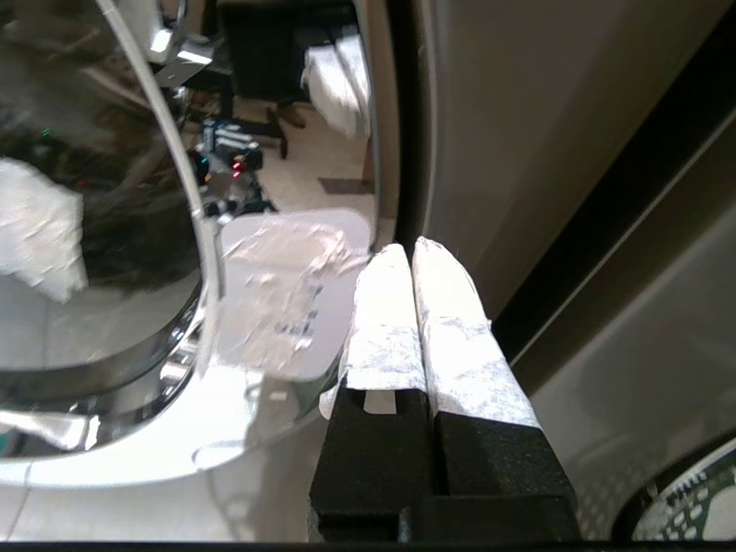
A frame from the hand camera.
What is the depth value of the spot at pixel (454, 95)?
Somewhere near 156 mm.
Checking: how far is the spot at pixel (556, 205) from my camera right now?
202 mm or so.
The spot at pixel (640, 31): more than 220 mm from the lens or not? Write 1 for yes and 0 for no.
0
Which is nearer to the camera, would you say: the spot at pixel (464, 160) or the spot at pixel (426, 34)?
the spot at pixel (426, 34)
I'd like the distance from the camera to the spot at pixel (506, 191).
Close to 190 mm.
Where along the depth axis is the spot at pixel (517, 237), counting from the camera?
Roughly 214 mm from the viewpoint.
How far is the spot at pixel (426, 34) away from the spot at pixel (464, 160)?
~47 mm
